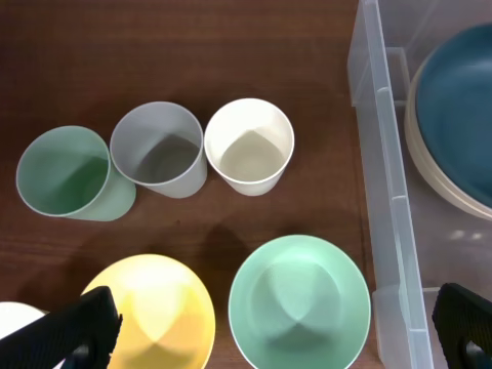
<question>Is the yellow bowl at x=163, y=302 positioned to the left or right of the gripper in this frame? Reply in plain English.</question>
<answer>To bring the tool in line with the yellow bowl at x=163, y=302, nudge it left.</answer>
<question>Is the green cup at x=300, y=296 positioned to the left or right of the gripper in this frame? Reply in plain English.</question>
<answer>To bring the tool in line with the green cup at x=300, y=296, nudge it right.</answer>
<question>Quick one: depth of the yellow bowl at x=163, y=302 in cm? Reply in plain English.</question>
<answer>The distance from the camera to the yellow bowl at x=163, y=302 is 32.0 cm.</answer>
<question>Depth to the green cup at x=300, y=296, please. Measure in cm. Reply in plain English.</question>
<answer>Seen from the camera, the green cup at x=300, y=296 lies at a depth of 32.6 cm.</answer>
